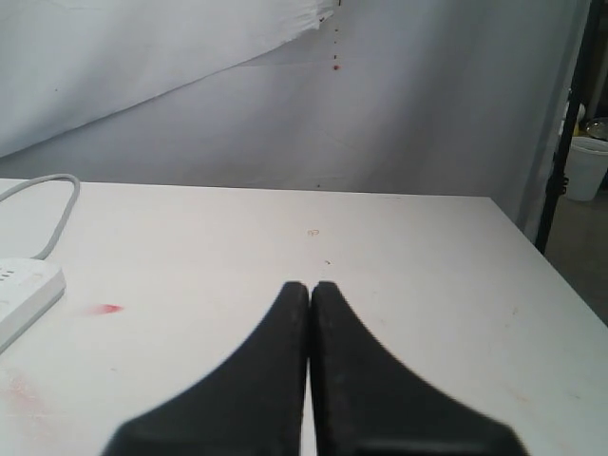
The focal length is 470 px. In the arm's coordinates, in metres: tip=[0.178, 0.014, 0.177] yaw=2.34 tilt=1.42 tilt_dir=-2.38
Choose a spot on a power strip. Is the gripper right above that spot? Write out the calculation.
Power strip: at (32, 284)
Going straight down, the gripper lands: below the picture
Gap right in the picture: about -0.230 m
Gap up in the picture: about 0.249 m
Picture right, in the arm's axes = (cos(yaw), sin(yaw)) = (cos(2.34), sin(2.34)) = (-0.696, 0.718)
Picture up, in the arm's axes = (-sin(yaw), cos(yaw)) = (-0.718, -0.696)
Move = gap right * picture right + gap up * picture up = -0.230 * (-0.696, 0.718) + 0.249 * (-0.718, -0.696) = (-0.019, -0.338) m
Goal = tip + move = (0.178, 0.014) + (-0.019, -0.338) = (0.159, -0.324) m
Distance to move = sqrt((-0.019)^2 + (-0.338)^2) = 0.339 m
Lined up (within 0.02 m)? 0.339 >= 0.02, so no
